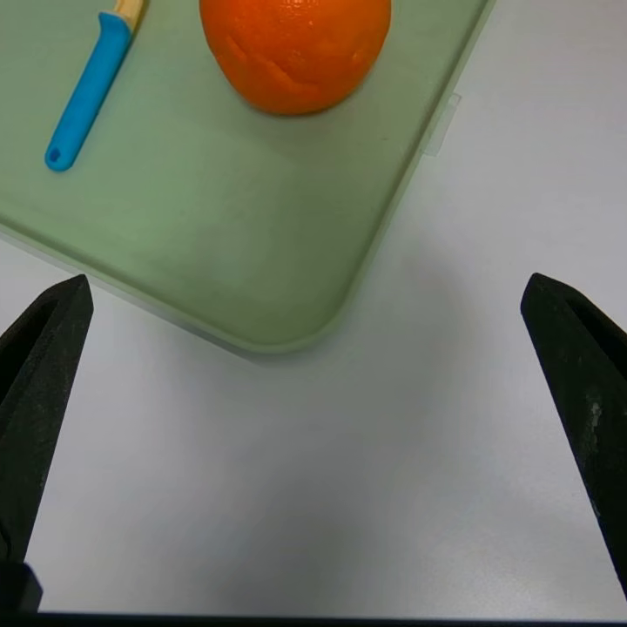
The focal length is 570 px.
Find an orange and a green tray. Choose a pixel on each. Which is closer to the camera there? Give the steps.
Orange: at (296, 46), depth ≈ 19.6 cm
Green tray: at (219, 205), depth ≈ 25.2 cm
Compare the depths: 19.6 < 25.2
Closer to the camera: orange
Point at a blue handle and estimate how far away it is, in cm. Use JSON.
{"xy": [114, 40], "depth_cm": 26.8}
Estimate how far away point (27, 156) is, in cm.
27.7
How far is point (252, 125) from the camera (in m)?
0.26
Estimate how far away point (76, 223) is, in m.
0.26
